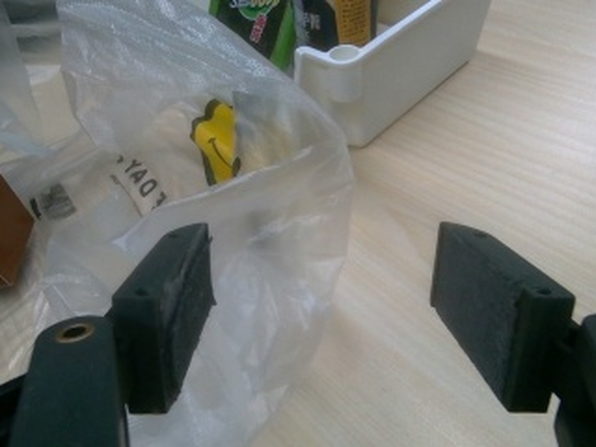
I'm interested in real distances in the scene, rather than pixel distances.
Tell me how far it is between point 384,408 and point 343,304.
0.054 m
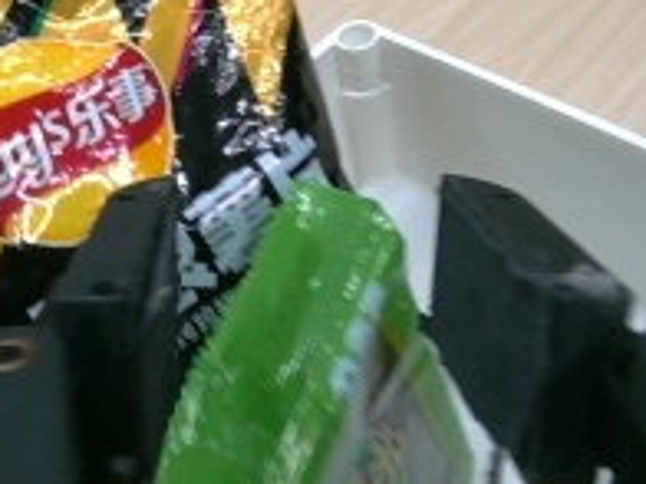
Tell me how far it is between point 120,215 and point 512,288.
0.049 m
